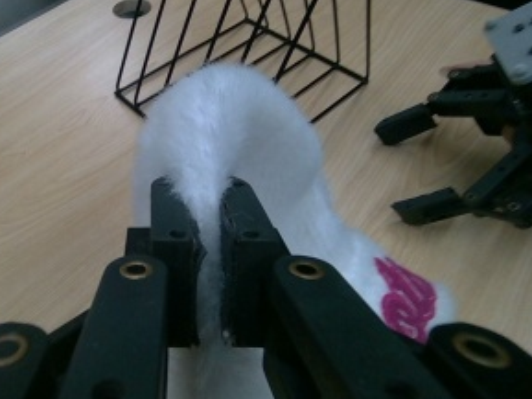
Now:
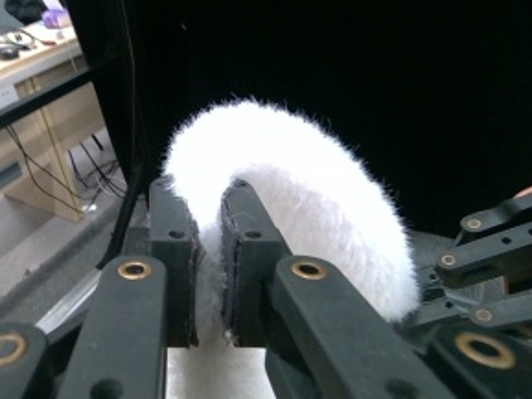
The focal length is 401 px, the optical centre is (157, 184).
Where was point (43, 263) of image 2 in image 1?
hidden
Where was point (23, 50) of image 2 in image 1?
out of view
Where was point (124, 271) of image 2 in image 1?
on the gripper
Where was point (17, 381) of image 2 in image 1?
on the gripper
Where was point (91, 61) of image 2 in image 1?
out of view
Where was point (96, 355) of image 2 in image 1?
on the gripper
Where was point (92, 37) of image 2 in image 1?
out of view
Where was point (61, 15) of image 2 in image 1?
out of view
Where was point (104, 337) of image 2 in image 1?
on the gripper
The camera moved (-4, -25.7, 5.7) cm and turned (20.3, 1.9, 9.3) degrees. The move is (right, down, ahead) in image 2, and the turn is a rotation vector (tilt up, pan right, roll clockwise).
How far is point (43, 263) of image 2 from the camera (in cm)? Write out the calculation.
In image 1: hidden, so can't triangulate
Depth ≈ 157.6 cm
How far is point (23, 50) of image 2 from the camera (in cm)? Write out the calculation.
In image 1: out of view, so can't triangulate
Depth ≈ 149.7 cm
